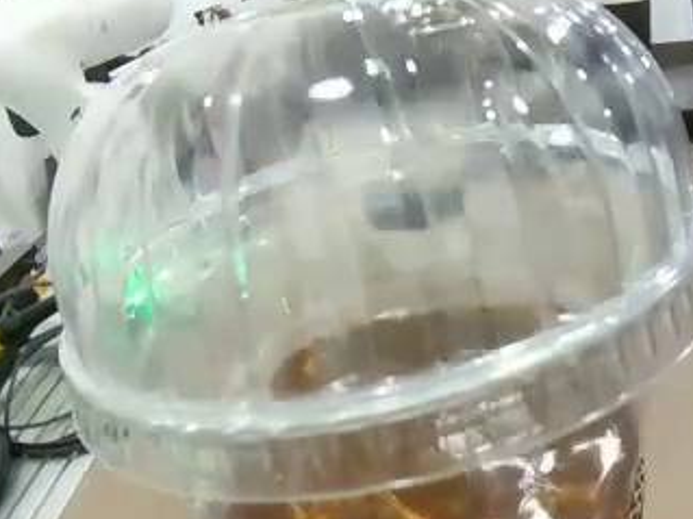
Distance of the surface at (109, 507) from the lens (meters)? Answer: 0.356 m.
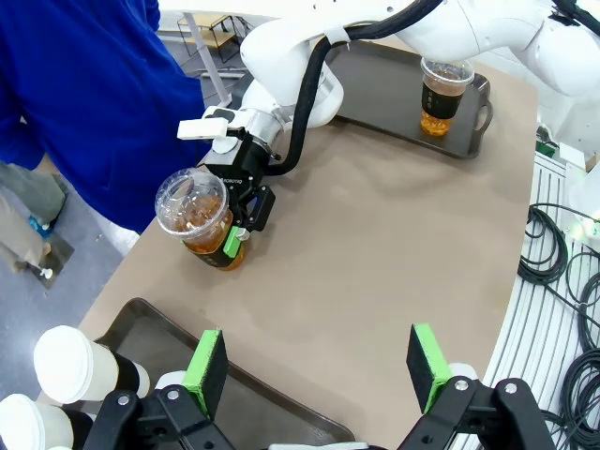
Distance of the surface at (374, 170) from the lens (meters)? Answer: 0.575 m.
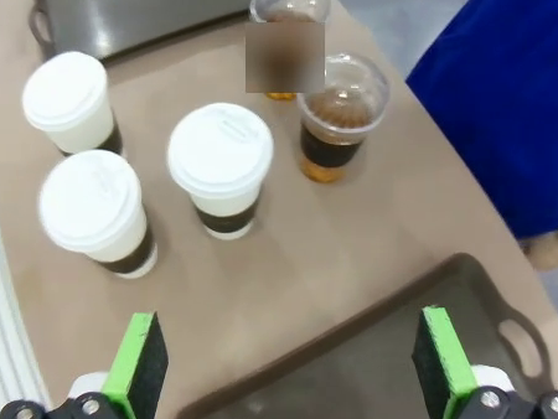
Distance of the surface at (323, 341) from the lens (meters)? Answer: 0.458 m.
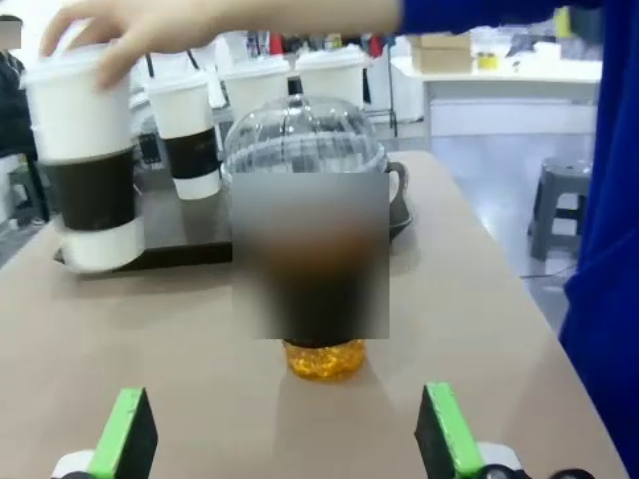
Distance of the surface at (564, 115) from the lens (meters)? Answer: 4.161 m.
